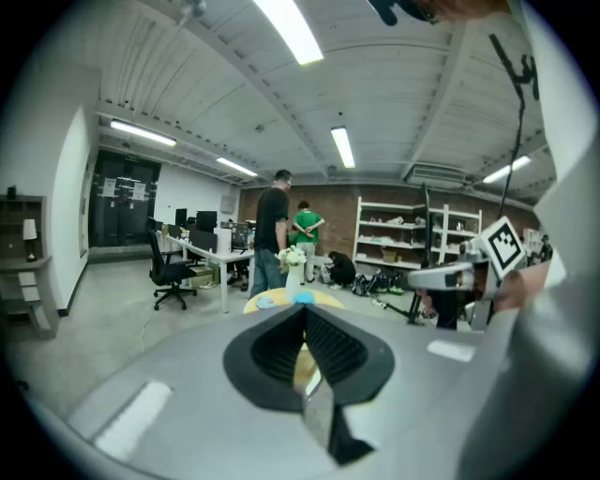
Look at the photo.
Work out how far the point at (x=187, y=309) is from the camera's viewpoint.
approx. 1405 millimetres

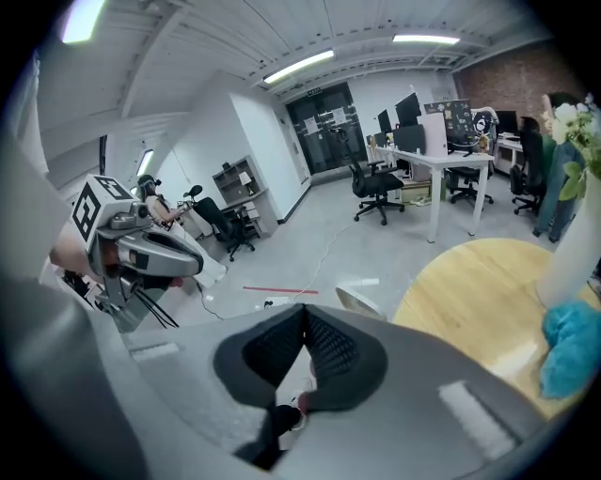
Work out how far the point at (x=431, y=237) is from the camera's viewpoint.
approx. 1024 millimetres

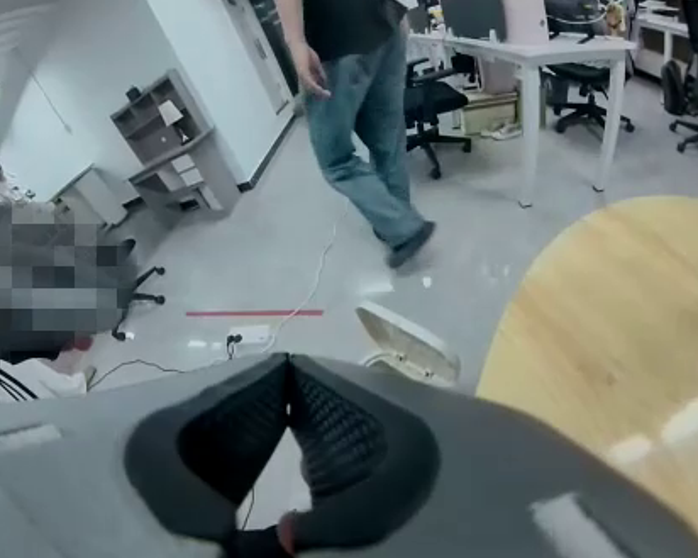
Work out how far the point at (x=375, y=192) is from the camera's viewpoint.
approx. 925 millimetres

